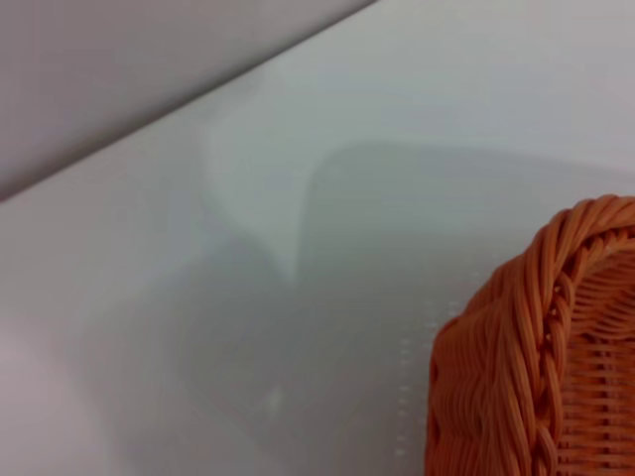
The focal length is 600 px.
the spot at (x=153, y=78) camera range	0.270 metres.
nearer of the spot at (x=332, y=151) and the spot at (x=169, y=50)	The spot at (x=169, y=50).
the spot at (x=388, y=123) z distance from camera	0.320 metres.
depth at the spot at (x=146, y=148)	0.297 metres.
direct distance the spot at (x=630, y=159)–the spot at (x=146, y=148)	0.249 metres.
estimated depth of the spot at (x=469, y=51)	0.334 metres.
